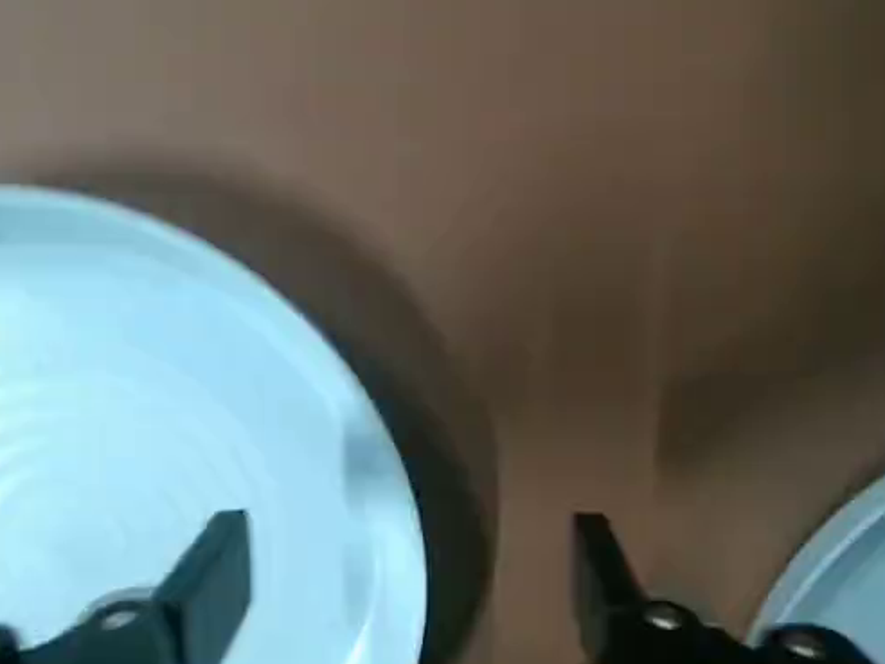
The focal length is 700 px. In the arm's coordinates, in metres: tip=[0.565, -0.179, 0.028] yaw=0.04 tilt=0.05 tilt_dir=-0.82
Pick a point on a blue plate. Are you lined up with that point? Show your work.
Blue plate: at (112, 429)
Where the gripper would land: (416, 509)
Gap right in the image ~ -0.075 m
Gap up in the image ~ 0.017 m
Image right, in the arm's axes = (cos(yaw), sin(yaw)) = (cos(0.04), sin(0.04)) = (0.999, 0.040)
Image up, in the arm's axes = (-sin(yaw), cos(yaw)) = (-0.040, 0.999)
Move = gap right * image right + gap up * image up = -0.075 * (0.999, 0.040) + 0.017 * (-0.040, 0.999) = (-0.076, 0.014) m
Target = tip + move = (0.565, -0.179) + (-0.076, 0.014) = (0.489, -0.165) m
Distance to move = sqrt((-0.076)**2 + 0.014**2) = 0.077 m
Lined up (within 0.02 m)? 0.077 >= 0.02, so no
